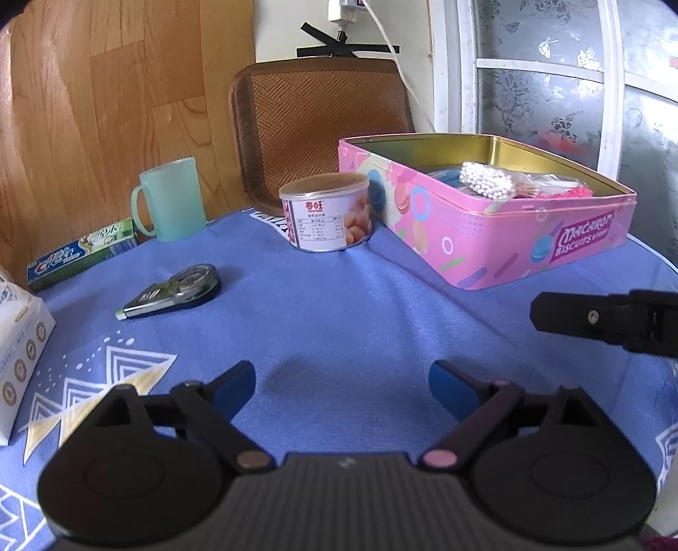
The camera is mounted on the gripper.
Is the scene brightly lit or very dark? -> Brightly lit
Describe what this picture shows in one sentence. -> A black gripper faces a blue cloth with a pink biscuit tin, a small can, a mint green mug, a toothpaste box and a small dark handheld item on it, with a brown chair behind.
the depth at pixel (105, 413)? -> 6.8 cm
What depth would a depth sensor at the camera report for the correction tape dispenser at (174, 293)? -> 22.2 cm
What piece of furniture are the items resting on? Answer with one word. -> Table
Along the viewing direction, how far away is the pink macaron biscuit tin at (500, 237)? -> 19.9 cm
